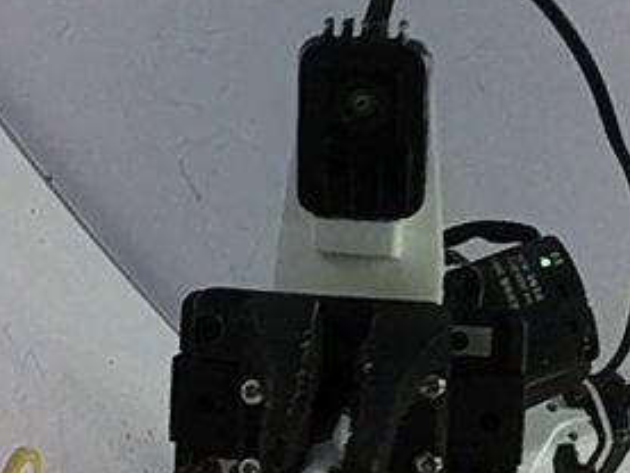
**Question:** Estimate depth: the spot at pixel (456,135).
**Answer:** Maybe 68.6 centimetres.

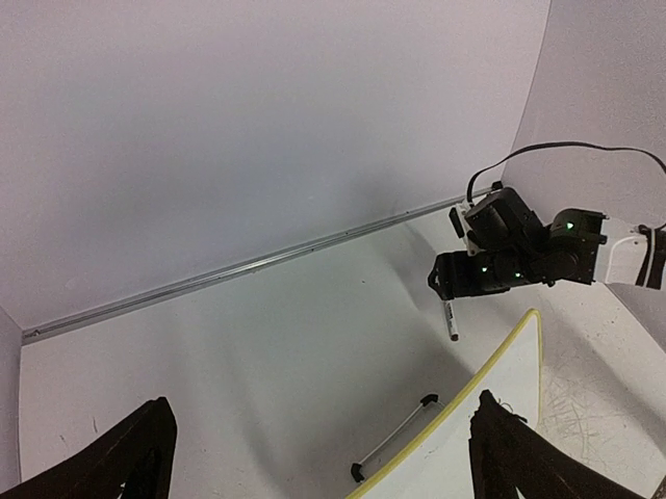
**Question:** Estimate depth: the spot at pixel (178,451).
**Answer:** Maybe 38.3 centimetres.

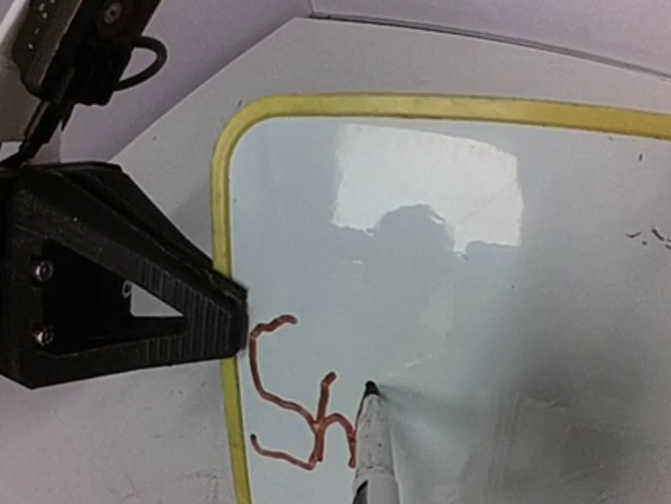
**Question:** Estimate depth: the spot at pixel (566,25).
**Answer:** Maybe 51.9 centimetres.

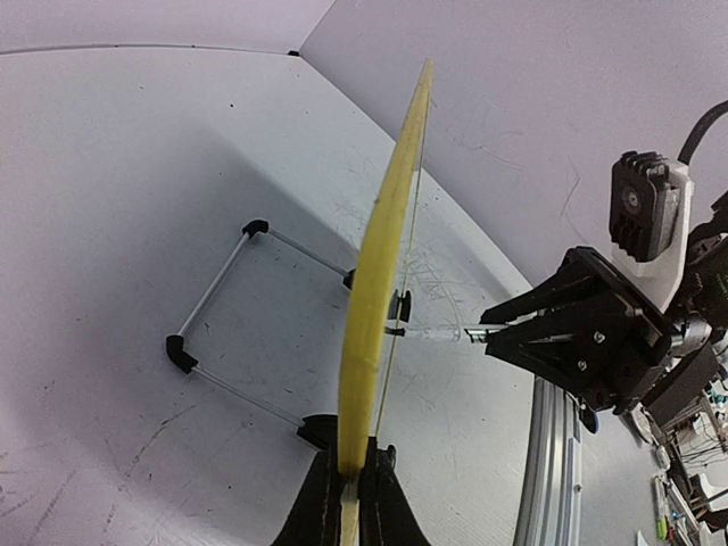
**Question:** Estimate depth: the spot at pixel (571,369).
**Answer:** Maybe 19.6 centimetres.

